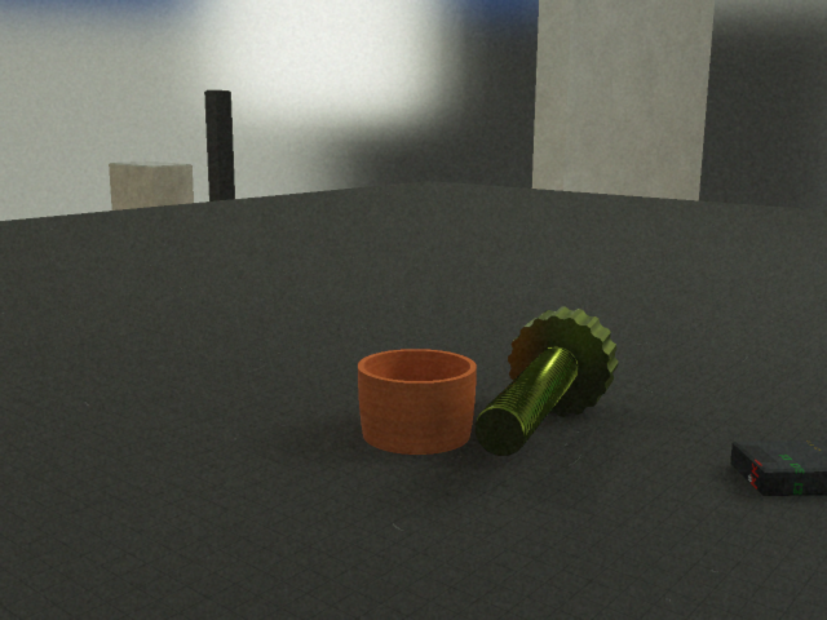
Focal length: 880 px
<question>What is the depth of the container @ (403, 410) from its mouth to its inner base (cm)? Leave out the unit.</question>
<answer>1.9</answer>
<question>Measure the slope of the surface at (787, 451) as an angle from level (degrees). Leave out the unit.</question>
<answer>0</answer>
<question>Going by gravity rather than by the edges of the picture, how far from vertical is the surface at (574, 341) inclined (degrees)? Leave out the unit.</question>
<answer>0</answer>
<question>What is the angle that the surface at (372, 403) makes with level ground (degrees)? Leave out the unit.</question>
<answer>87</answer>
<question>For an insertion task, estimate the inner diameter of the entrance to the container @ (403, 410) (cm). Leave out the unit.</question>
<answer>3.7</answer>
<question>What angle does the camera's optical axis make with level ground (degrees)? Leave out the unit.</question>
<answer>13</answer>
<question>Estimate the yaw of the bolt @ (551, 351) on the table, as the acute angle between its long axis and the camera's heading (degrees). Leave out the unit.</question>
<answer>23</answer>
